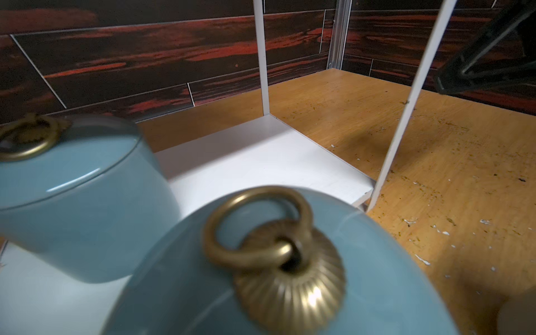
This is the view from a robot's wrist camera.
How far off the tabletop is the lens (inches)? 6.5 inches
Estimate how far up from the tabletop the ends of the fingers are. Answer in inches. 2.6 inches
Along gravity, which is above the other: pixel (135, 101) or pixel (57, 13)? Pixel (57, 13)
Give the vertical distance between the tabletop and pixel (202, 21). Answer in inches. 5.5 inches
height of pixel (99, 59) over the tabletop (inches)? 3.9 inches
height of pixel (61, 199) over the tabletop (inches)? 4.1 inches
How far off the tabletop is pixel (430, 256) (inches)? 0.0 inches
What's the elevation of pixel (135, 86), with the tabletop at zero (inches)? 1.9 inches
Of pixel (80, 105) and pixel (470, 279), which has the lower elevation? Pixel (470, 279)
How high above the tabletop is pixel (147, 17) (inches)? 5.9 inches
